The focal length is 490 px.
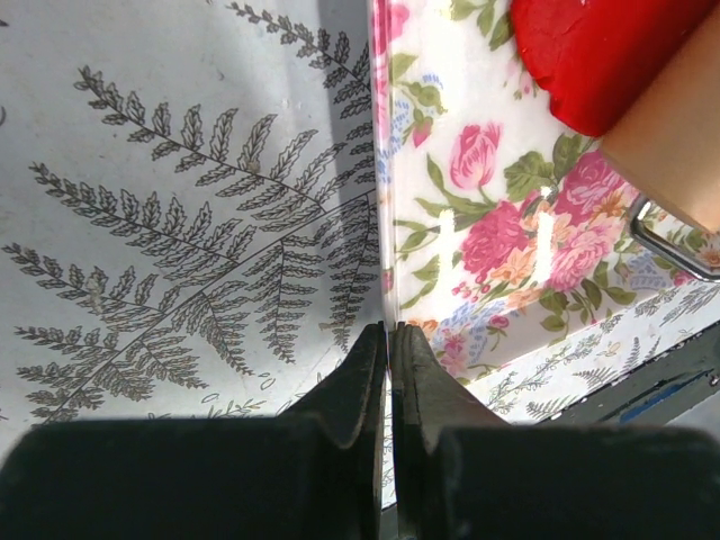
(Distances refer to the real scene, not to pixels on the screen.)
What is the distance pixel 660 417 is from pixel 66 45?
41.9cm

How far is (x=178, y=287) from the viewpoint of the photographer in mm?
119

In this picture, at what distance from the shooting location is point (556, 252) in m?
0.17

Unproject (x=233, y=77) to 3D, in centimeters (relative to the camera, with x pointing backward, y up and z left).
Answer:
(-9.6, 3.7, 2.4)

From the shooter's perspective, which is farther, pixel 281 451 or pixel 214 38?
pixel 214 38

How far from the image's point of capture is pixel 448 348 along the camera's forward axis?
7.06 inches

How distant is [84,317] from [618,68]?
146mm

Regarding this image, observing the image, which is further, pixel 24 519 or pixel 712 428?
pixel 712 428

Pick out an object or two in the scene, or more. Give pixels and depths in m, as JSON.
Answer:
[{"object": "fern-printed table", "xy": [149, 225], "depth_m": 0.107}]

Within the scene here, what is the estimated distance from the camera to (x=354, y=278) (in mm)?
140

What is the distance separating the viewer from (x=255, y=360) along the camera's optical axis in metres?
0.14

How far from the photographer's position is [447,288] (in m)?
0.16

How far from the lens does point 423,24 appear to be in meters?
0.10

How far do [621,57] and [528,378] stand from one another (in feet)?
0.49

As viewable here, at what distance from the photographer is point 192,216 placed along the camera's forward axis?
0.11 metres

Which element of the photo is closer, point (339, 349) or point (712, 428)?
point (339, 349)

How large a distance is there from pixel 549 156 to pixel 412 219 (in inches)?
1.86

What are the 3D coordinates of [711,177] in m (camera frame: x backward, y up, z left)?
(-0.118, 0.024, -0.092)
